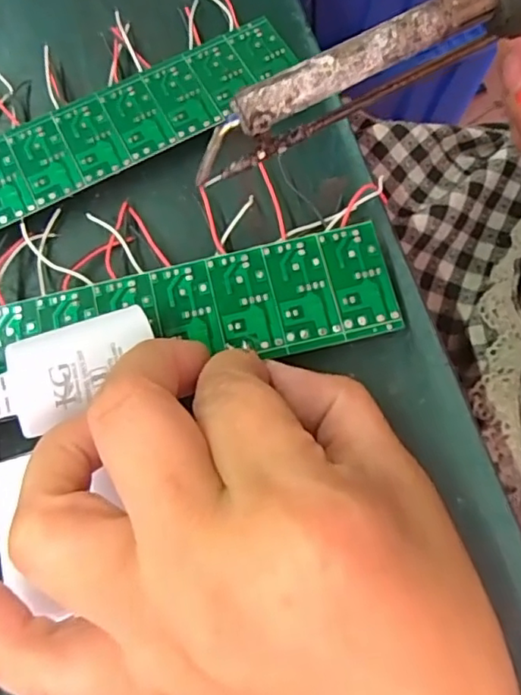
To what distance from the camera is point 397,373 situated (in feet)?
0.694

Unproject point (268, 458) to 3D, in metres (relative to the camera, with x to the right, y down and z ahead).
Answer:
(0.001, 0.022, 0.134)

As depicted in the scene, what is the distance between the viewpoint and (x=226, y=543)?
0.127 metres

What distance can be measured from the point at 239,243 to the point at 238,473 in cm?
10.9

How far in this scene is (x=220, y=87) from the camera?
21.9cm

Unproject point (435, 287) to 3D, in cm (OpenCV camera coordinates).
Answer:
(9.5, -3.6, 32.9)

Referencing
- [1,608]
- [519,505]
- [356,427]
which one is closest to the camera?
[1,608]

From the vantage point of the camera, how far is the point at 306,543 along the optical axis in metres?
0.124

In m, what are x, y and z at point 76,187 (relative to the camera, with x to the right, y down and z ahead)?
(-0.071, -0.061, 0.208)

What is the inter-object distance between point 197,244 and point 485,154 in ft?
0.704

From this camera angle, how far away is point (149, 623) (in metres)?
0.138

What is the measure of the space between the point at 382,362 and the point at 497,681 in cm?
9.1

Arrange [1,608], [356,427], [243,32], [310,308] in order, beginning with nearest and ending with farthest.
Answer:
[1,608]
[356,427]
[310,308]
[243,32]

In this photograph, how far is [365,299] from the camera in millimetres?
203

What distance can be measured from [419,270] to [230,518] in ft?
0.742

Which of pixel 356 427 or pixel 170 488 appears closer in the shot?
pixel 170 488

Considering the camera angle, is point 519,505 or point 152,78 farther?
point 519,505

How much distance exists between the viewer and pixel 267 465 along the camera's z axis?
0.133 meters

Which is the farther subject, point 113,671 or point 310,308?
point 310,308

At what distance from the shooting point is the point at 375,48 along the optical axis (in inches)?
6.17

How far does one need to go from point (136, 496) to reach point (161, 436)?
0.043 feet

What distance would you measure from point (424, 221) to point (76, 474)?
229mm

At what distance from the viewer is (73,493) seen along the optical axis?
0.141m
